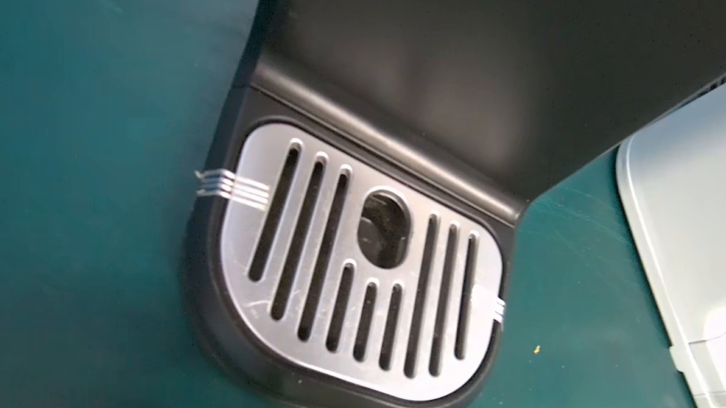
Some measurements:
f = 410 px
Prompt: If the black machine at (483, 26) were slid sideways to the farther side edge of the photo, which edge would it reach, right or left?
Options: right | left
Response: left

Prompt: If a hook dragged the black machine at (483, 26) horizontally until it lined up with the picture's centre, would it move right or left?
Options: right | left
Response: left

